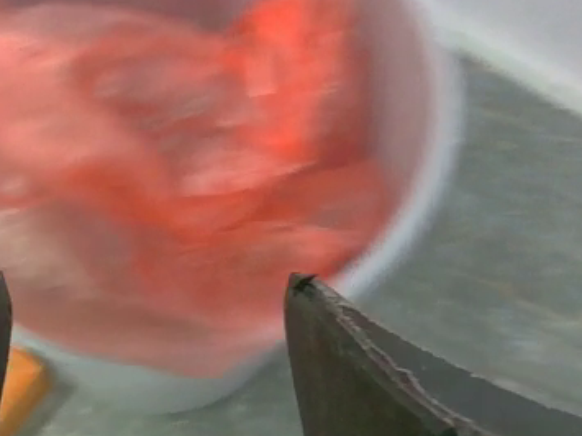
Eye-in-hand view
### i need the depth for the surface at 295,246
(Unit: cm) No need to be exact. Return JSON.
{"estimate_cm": 25}

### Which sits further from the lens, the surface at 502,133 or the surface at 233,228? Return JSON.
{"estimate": "surface at 502,133"}

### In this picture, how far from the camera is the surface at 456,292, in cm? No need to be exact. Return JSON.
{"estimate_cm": 55}

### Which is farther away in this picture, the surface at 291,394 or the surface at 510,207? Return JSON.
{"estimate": "surface at 510,207"}

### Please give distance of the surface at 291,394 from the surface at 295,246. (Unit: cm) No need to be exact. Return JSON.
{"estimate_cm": 27}

